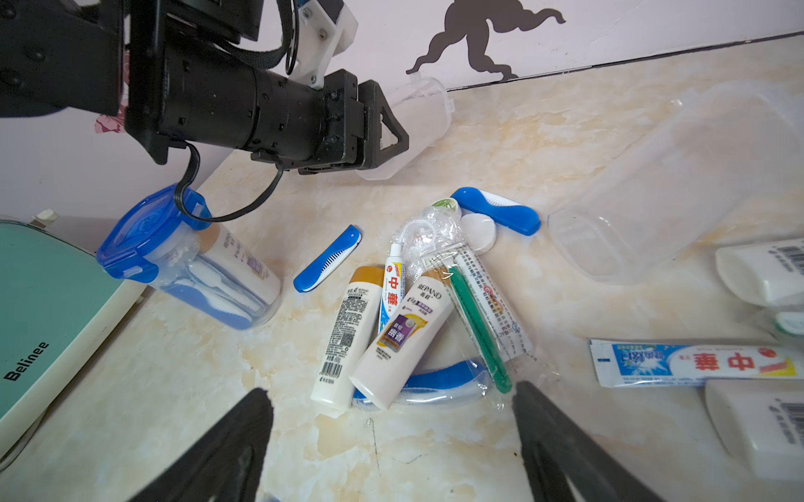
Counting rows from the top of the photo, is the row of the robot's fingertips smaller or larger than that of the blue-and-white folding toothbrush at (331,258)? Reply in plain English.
The row number is larger for the robot's fingertips.
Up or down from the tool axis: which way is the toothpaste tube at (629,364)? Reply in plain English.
The gripper should go down.
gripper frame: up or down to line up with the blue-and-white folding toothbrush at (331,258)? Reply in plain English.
Move down.
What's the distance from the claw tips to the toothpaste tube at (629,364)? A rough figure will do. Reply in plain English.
roughly 18 cm
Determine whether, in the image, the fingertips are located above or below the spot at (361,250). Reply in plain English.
In the image, the fingertips are below the spot at (361,250).
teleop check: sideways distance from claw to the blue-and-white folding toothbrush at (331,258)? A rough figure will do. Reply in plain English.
That's 8 cm left.
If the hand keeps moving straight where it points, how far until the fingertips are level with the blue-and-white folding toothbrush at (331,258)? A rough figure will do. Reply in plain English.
It's 23 cm.
